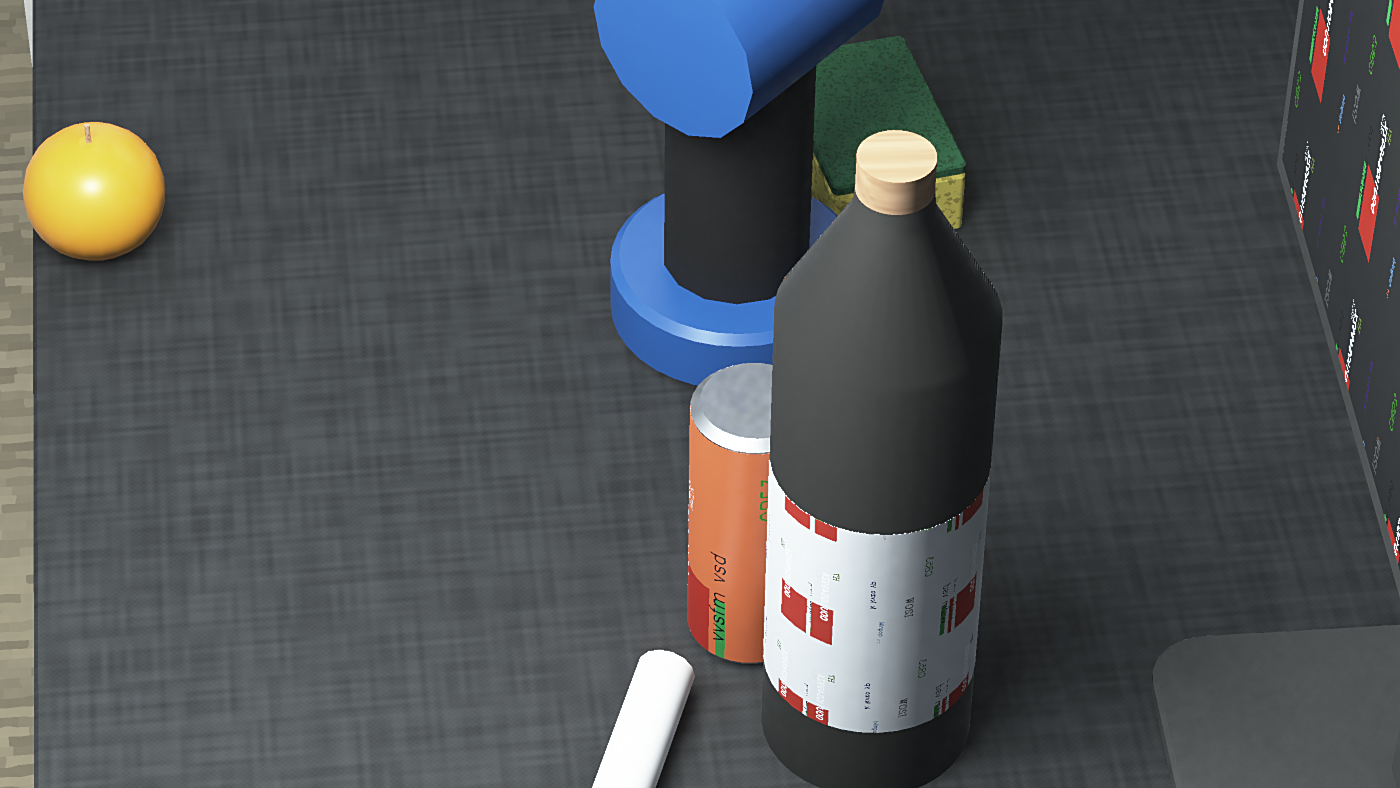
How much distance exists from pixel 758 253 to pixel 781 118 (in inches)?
3.01

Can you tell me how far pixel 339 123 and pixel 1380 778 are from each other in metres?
0.62

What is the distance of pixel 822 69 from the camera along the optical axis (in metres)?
2.04

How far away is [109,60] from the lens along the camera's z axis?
210.8cm

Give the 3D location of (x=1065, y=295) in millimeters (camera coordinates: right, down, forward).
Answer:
(171, -46, 1991)

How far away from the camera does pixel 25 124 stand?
3.24 meters

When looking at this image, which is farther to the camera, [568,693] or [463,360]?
[463,360]

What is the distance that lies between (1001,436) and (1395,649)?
0.21m

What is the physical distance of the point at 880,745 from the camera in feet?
5.72

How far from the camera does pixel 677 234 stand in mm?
1921

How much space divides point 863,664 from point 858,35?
50.8 cm

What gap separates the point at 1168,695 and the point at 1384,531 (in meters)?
0.13

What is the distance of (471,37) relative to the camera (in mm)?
2124

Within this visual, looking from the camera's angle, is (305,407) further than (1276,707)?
Yes

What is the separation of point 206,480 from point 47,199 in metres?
0.17

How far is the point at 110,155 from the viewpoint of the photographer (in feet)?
6.45

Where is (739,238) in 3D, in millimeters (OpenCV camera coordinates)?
(18, -69, 1904)

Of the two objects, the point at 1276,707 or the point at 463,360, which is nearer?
the point at 1276,707

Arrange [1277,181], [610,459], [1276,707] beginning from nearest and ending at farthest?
[1276,707], [610,459], [1277,181]

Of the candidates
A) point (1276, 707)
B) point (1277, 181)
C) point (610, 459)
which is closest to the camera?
point (1276, 707)

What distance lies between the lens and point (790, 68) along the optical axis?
182.5 centimetres

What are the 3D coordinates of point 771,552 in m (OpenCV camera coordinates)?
(0.029, 0.064, 1.711)

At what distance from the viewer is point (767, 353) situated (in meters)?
1.92
